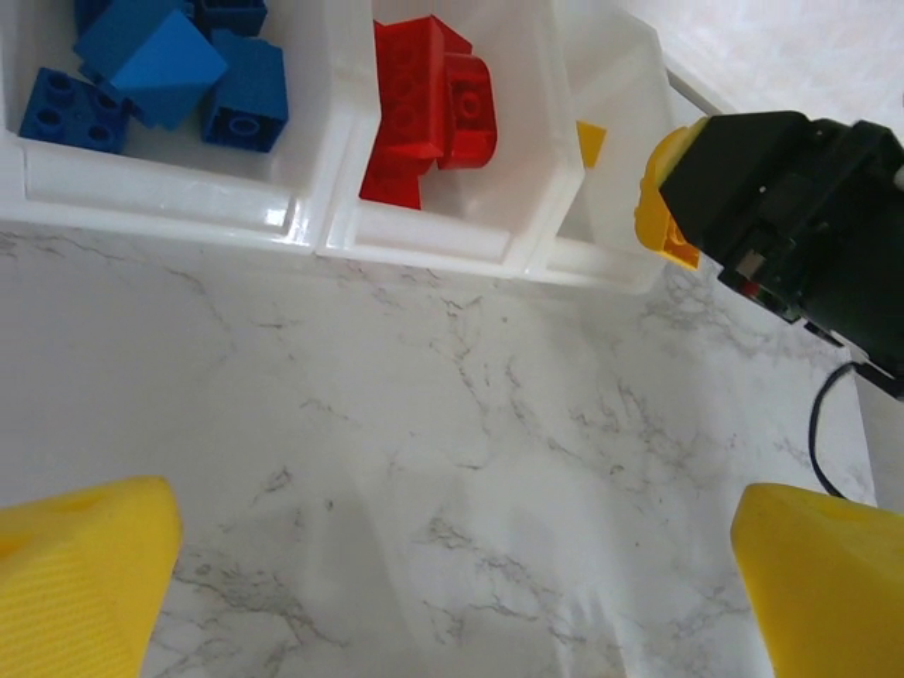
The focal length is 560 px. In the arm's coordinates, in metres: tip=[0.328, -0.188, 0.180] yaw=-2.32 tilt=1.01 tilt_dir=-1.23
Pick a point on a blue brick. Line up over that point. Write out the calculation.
Blue brick: pixel (246, 109)
Spot straight below the gripper: (214, 515)
Error right in the picture ~ -0.021 m, ignoring height (the point only appears right of the landing spot because of the viewpoint)
Error up in the picture ~ 0.168 m
Picture right, in the arm's axes = (cos(yaw), sin(yaw)) = (cos(-2.32), sin(-2.32)) = (-0.681, -0.732)
Picture up, in the arm's axes = (-sin(yaw), cos(yaw)) = (0.732, -0.681)
Move = error right * picture right + error up * picture up = -0.021 * (-0.681, -0.732) + 0.168 * (0.732, -0.681) = (0.137, -0.099) m
Target = tip + move = (0.328, -0.188) + (0.137, -0.099) = (0.465, -0.287) m
Length of the move = sqrt(0.137**2 + (-0.099)**2) = 0.169 m
Already lined up (within 0.02 m)? 0.169 >= 0.02, so no
